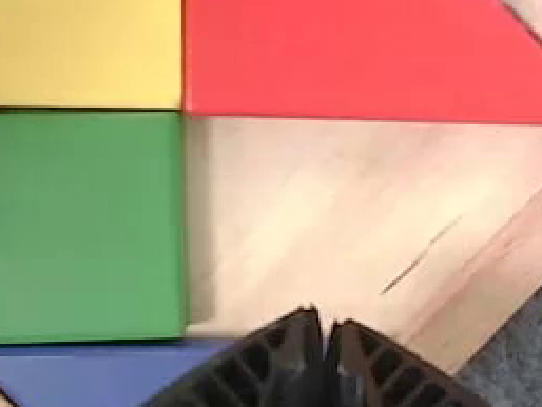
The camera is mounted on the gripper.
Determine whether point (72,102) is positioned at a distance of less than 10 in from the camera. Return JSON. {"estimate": true}
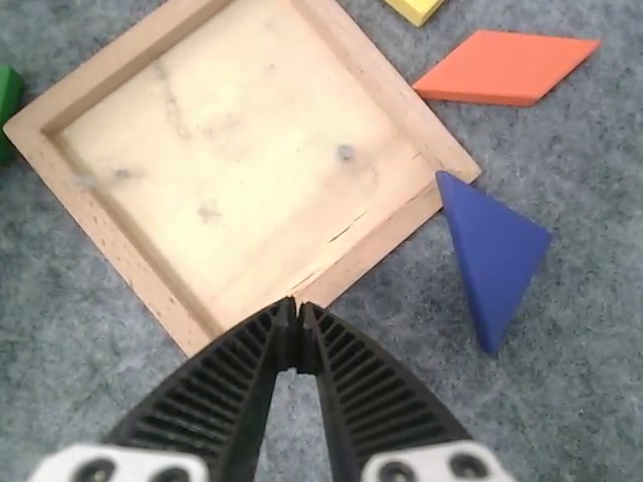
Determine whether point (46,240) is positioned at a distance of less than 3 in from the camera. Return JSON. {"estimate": false}
